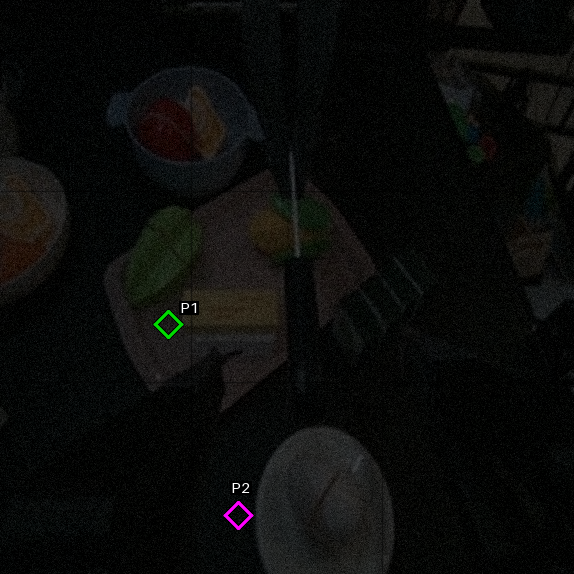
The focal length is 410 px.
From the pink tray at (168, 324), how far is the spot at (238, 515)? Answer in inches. Straight line: 6.1 inches.
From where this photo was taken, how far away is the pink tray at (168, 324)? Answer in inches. Somewhere near 16.2 inches.
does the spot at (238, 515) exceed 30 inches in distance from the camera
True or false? false
